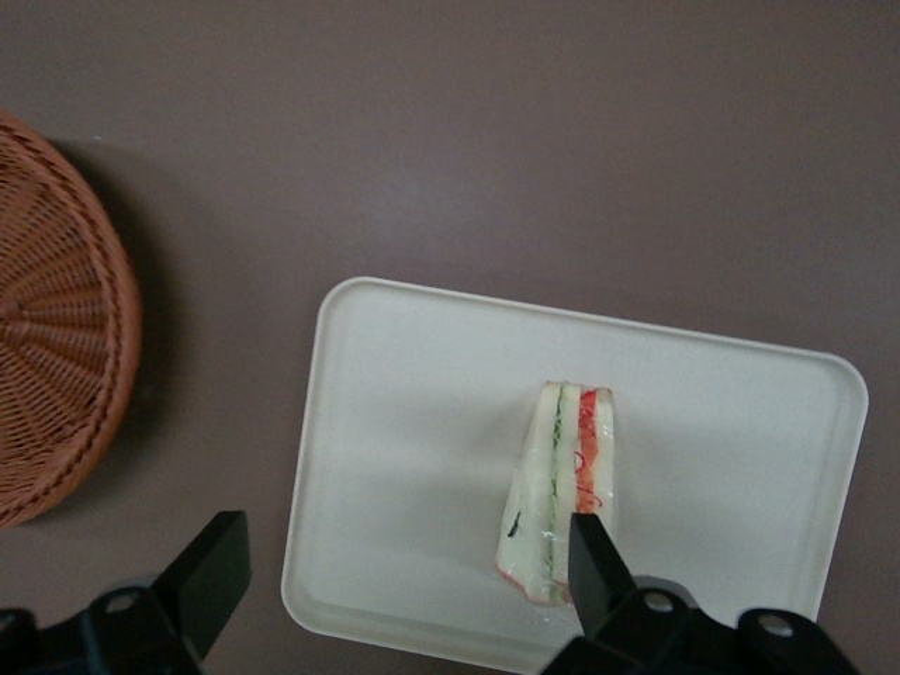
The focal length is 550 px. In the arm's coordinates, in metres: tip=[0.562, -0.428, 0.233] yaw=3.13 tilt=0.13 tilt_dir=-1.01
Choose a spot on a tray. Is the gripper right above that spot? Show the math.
Tray: pixel (408, 423)
Where the gripper would land: (457, 400)
Error right in the image ~ -0.036 m
Error up in the image ~ -0.016 m
Image right, in the arm's axes = (cos(yaw), sin(yaw)) = (cos(3.13), sin(3.13)) = (-1.000, 0.012)
Image up, in the arm's axes = (-sin(yaw), cos(yaw)) = (-0.012, -1.000)
Move = error right * image right + error up * image up = -0.036 * (-1.000, 0.012) + (-0.016) * (-0.012, -1.000) = (0.036, 0.016) m
New position = tip + move = (0.562, -0.428) + (0.036, 0.016) = (0.598, -0.412) m
Length of the move = sqrt(0.036**2 + 0.016**2) = 0.039 m
Lined up (within 0.02 m)? 0.039 >= 0.02, so no
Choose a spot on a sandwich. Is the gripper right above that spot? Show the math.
Sandwich: pixel (564, 487)
Where the gripper would land: (457, 400)
Error right in the image ~ 0.069 m
Error up in the image ~ -0.045 m
Image right, in the arm's axes = (cos(yaw), sin(yaw)) = (cos(3.13), sin(3.13)) = (-1.000, 0.012)
Image up, in the arm's axes = (-sin(yaw), cos(yaw)) = (-0.012, -1.000)
Move = error right * image right + error up * image up = 0.069 * (-1.000, 0.012) + (-0.045) * (-0.012, -1.000) = (-0.068, 0.046) m
New position = tip + move = (0.562, -0.428) + (-0.068, 0.046) = (0.494, -0.382) m
Length of the move = sqrt((-0.068)**2 + 0.046**2) = 0.082 m
Lined up (within 0.02 m)? 0.082 >= 0.02, so no
